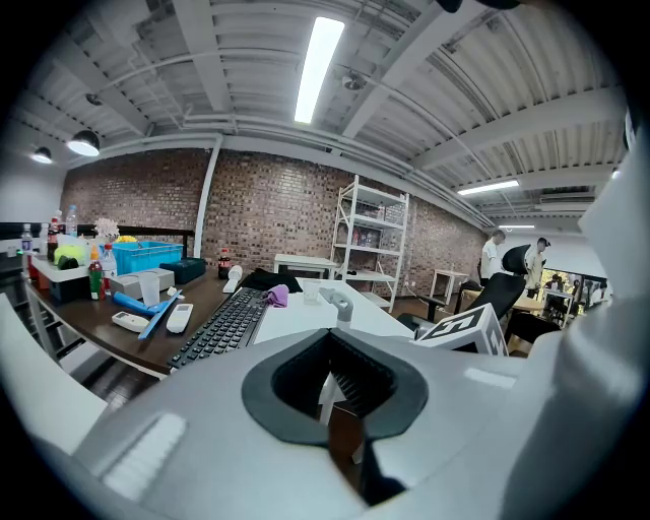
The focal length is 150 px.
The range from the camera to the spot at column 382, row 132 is 2.0 m.
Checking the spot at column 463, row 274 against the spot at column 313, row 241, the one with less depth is the spot at column 313, row 241.
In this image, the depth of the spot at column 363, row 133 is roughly 2.1 m.
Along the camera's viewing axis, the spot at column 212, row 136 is 1.6 m out.
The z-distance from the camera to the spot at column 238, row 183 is 2.0 m.
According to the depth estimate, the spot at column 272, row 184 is 2.2 m from the camera.
